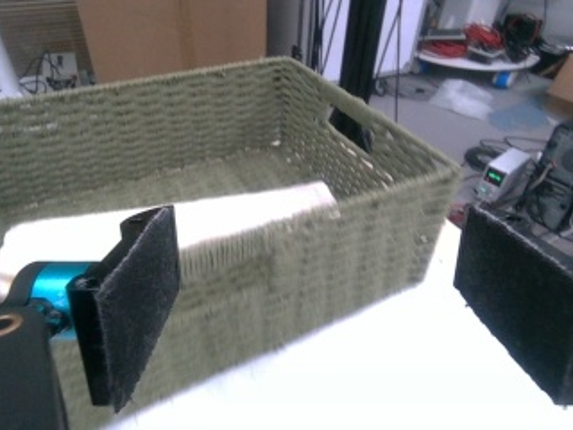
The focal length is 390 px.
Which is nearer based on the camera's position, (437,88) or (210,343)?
(210,343)

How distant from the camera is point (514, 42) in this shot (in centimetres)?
253.7

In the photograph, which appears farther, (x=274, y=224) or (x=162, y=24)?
(x=162, y=24)

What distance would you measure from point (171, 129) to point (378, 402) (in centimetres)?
33.2

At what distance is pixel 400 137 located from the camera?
32.0 cm

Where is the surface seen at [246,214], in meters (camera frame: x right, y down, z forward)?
(-0.039, -0.001, 0.375)

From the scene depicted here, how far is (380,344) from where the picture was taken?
0.989 feet

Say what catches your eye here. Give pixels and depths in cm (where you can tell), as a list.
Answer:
- cloth (240, 219)
- basket (274, 242): 22.4 cm

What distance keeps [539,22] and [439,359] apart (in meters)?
3.137

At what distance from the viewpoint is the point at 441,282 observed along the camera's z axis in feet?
1.163

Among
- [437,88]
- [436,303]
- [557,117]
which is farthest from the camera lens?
[437,88]

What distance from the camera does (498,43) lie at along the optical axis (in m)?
2.400

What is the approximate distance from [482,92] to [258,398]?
100.47 inches

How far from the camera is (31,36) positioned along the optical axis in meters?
2.155

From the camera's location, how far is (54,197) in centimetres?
40.2

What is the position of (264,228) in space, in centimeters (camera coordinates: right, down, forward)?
(-1.3, 0.8, 22.1)

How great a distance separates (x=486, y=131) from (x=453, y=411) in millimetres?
2080

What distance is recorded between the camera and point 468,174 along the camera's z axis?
170.7cm
